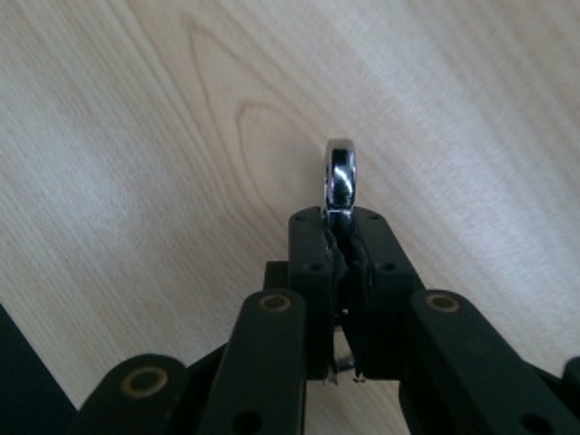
Prompt: Camera distance of the wooden table @ <506, 118>?
Response: 11.4 centimetres

Prompt: Camera distance of the spot at pixel <64, 368>?
Response: 12.7 centimetres

Prompt: Please report the distance between the lens and the spot at pixel <243, 62>.
Response: 11.8 centimetres

Prompt: Depth estimate for the spot at pixel <91, 147>, please.
Response: 12.3 centimetres

Prompt: What depth would a depth sensor at the camera report for the spot at pixel <171, 75>?
Response: 12.0 centimetres

Prompt: From the camera, how far is the spot at pixel <40, 48>?
Response: 12.2 centimetres

Prompt: How far are the spot at pixel <171, 75> and the wooden table @ <506, 118> from each other?
Response: 10.1 centimetres

Prompt: I'm wondering how far the spot at pixel <91, 147> is from the spot at pixel <75, 372>.
Response: 7.2 centimetres

